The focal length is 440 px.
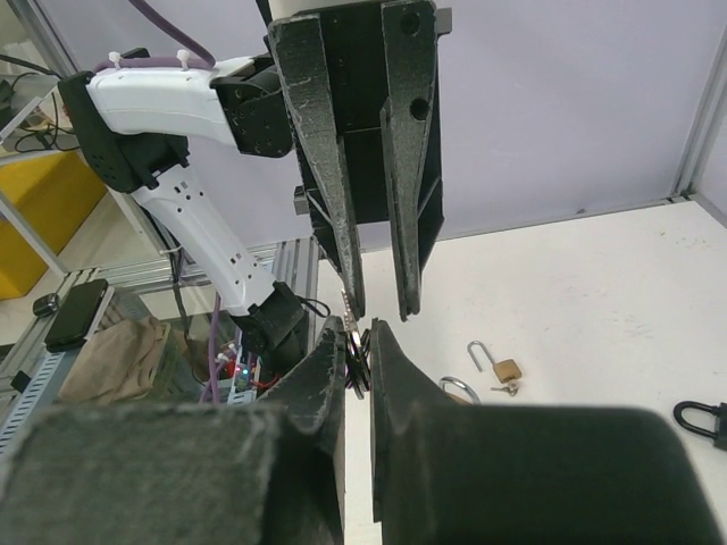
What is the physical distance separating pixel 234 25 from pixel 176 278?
0.48m

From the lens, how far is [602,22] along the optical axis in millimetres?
666

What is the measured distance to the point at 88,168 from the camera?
111.45 inches

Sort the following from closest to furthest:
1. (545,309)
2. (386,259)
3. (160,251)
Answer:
(545,309) < (386,259) < (160,251)

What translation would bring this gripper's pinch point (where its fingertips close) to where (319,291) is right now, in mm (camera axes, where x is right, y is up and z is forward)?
(-80, -10, 645)

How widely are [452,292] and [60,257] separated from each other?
259.4 cm

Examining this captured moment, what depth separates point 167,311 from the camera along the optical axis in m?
1.01

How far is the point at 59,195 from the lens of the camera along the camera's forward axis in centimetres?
255.9

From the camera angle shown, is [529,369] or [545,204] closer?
[529,369]

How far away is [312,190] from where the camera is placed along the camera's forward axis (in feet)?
0.69

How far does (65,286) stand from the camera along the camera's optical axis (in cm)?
92.8

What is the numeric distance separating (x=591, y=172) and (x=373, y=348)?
874mm

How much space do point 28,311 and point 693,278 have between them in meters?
2.67

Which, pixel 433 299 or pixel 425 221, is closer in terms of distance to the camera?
pixel 425 221

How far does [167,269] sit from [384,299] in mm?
474

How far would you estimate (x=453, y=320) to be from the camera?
68.6 cm

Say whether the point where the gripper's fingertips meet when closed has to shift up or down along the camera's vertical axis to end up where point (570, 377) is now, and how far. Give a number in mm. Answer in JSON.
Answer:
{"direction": "down", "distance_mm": 117}

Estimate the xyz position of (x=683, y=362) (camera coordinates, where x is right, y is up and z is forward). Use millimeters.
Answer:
(413, -113, 568)

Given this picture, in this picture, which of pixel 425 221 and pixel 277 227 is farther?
pixel 277 227

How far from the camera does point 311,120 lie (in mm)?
179

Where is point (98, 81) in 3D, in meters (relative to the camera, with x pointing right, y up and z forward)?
(-0.244, 0.178, 0.399)

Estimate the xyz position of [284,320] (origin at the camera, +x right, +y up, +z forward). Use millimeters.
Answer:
(-108, -61, 595)

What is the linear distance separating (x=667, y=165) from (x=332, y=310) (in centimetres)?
69.6

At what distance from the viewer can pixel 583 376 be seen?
578 mm

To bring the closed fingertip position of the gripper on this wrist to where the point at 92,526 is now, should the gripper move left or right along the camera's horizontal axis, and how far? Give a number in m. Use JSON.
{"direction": "left", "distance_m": 0.017}

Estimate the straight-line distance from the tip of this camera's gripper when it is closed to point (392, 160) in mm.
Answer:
70

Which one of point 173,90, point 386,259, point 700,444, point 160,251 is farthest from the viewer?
point 160,251
